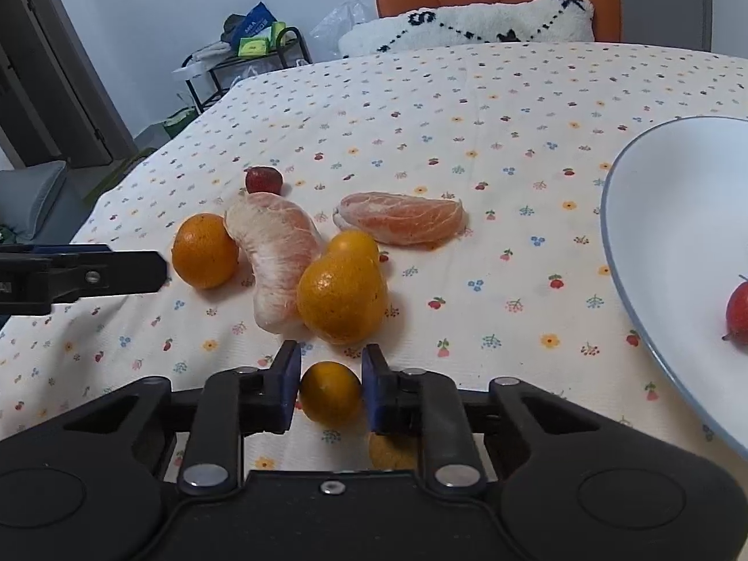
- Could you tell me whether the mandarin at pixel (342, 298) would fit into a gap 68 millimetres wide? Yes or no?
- Yes.
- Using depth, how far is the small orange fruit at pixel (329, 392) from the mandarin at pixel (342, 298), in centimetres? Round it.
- 5 centimetres.
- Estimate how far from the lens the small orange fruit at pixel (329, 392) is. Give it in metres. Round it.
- 0.12 metres.
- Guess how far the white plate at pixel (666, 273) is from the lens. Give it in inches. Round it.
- 6 inches.
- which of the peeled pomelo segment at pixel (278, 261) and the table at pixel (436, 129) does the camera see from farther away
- The table.
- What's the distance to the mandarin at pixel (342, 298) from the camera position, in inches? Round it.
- 7 inches.
